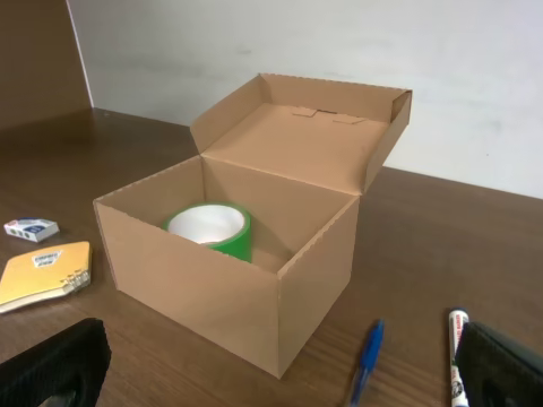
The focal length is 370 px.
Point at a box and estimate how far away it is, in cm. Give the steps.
Location: (295, 137)
Opposite edges: (177, 322), (311, 79)
Size in pixels = sqrt((311 - 177)**2 + (322 - 79)**2) = 277 px
True size ~ 29.6 cm
Depth = focal length * true size / size in pixels = 370 * 29.6 / 277 = 39.5 cm
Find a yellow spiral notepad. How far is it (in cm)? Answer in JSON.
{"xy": [44, 273], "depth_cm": 36.4}
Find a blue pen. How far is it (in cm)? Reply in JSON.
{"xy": [369, 357], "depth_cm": 28.8}
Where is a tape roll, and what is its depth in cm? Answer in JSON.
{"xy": [213, 224], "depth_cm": 38.4}
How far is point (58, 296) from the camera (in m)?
0.348
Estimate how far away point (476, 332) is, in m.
0.087
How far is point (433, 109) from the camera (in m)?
0.556
